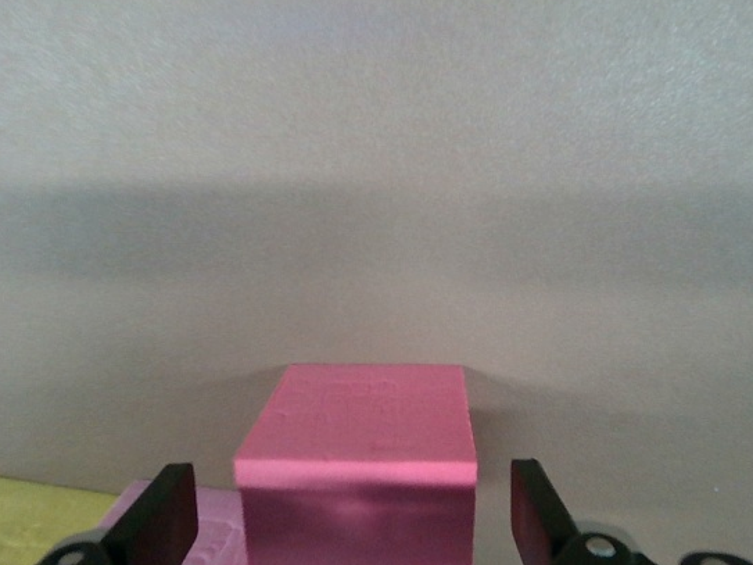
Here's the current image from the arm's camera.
Which of the pink block near [357, 457] or the yellow block near [3, 524] could a straight wire from the camera reach only using the longer length?
the yellow block

For a vector drawn from the pink block near [357, 457] to the yellow block near [3, 524] in image coordinates, does its horizontal component point right or left?
left

Cropping steadily from the left border, which object starts losing pixels first: the yellow block near [3, 524] or the pink block near [357, 457]?
the yellow block

At a constant speed, which of the pink block near [357, 457] or the yellow block near [3, 524] would the camera reach later if heading straight for it?
the yellow block

